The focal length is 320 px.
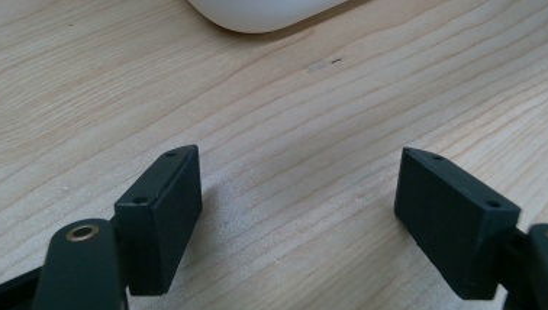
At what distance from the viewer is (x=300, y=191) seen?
11.0 centimetres

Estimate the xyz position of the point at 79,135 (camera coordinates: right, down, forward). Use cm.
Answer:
(-7.5, -0.7, 11.8)

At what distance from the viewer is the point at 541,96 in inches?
5.17

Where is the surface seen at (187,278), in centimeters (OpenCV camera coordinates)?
(-2.6, 3.8, 9.6)

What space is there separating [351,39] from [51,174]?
135mm

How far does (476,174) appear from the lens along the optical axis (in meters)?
0.11

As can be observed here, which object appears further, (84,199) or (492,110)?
(492,110)

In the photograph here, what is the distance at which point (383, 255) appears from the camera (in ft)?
0.33

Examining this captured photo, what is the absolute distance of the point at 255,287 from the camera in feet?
0.31

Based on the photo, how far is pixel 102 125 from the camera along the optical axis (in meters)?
0.12

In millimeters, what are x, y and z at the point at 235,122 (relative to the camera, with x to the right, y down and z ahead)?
(-15, -13, 123)

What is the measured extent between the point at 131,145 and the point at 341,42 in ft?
0.33

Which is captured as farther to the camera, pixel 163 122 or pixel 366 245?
pixel 163 122

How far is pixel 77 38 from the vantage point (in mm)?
143

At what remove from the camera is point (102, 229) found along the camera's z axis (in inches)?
2.52

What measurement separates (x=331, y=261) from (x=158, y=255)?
0.179ft

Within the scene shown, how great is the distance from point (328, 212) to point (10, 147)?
0.391 feet

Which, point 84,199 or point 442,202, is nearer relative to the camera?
point 442,202

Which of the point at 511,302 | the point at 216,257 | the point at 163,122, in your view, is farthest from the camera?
the point at 163,122

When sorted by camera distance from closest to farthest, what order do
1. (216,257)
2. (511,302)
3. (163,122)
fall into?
(511,302)
(216,257)
(163,122)

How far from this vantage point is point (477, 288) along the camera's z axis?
2.49 inches

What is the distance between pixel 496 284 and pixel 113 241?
0.08 metres

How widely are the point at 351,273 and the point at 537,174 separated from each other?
0.08 metres
